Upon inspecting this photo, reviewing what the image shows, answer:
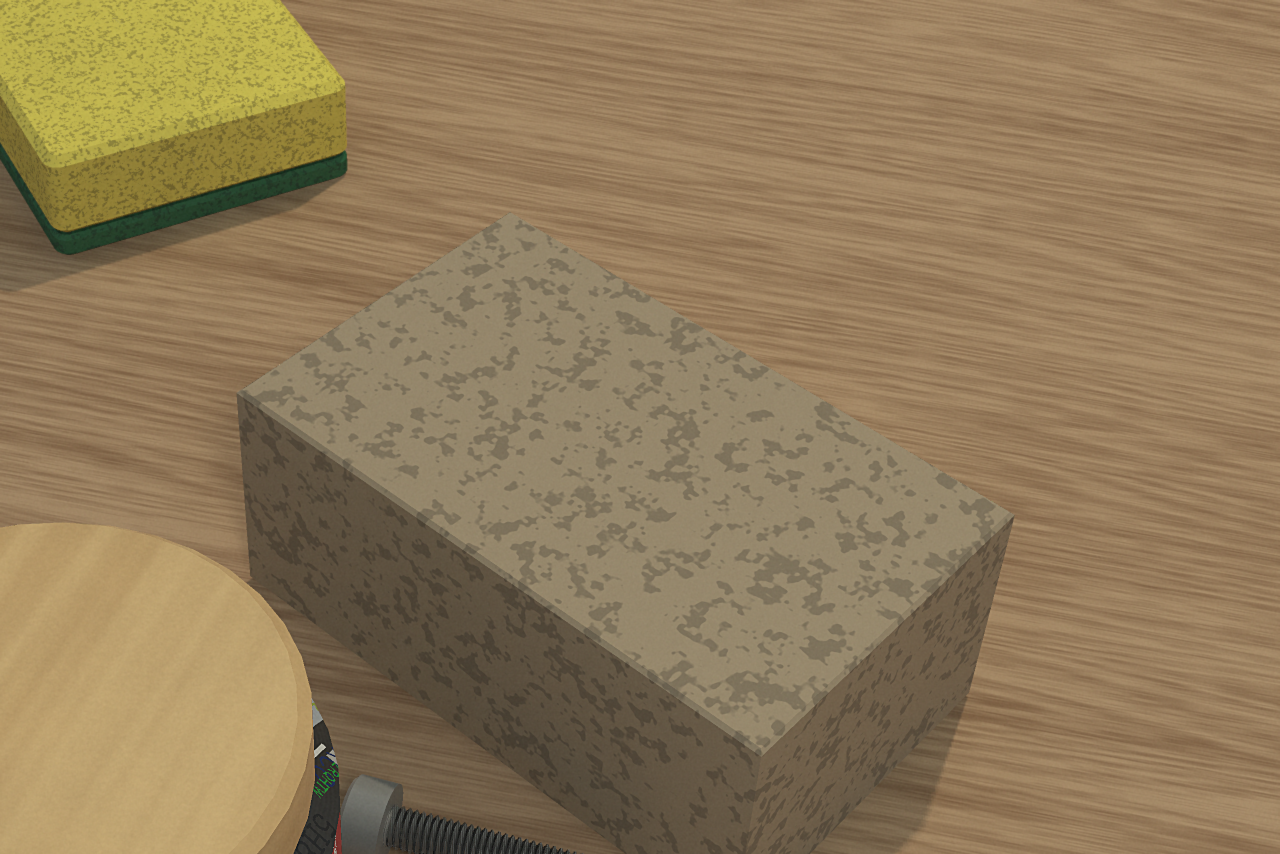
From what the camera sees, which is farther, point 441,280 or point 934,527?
point 441,280

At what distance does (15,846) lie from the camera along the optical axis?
0.988ft

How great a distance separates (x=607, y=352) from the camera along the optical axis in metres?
0.44

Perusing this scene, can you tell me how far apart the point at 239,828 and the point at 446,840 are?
107 mm

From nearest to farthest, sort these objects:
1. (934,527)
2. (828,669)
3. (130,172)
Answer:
(828,669), (934,527), (130,172)

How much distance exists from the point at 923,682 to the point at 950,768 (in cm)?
2.4

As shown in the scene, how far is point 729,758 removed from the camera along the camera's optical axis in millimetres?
382

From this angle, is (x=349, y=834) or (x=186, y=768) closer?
(x=186, y=768)

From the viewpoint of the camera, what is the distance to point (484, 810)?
427 millimetres

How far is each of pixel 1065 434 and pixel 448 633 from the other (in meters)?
0.16

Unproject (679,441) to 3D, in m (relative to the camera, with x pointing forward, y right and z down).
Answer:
(0.425, 0.007, 0.003)

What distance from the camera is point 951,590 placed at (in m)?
0.41

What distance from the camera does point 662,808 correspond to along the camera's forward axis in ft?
1.32

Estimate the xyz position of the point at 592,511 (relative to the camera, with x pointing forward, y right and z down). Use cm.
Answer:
(41.1, -0.8, 1.5)

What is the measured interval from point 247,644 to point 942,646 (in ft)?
0.48

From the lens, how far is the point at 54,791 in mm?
308

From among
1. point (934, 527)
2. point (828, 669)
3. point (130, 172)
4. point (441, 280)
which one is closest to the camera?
point (828, 669)

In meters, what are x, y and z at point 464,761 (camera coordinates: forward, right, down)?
(0.434, -0.033, 0.063)

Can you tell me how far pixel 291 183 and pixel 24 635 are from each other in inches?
9.45

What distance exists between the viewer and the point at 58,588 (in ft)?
1.09

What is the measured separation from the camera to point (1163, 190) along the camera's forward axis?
0.58 m

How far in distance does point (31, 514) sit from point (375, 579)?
87 mm

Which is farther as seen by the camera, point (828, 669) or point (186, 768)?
point (828, 669)
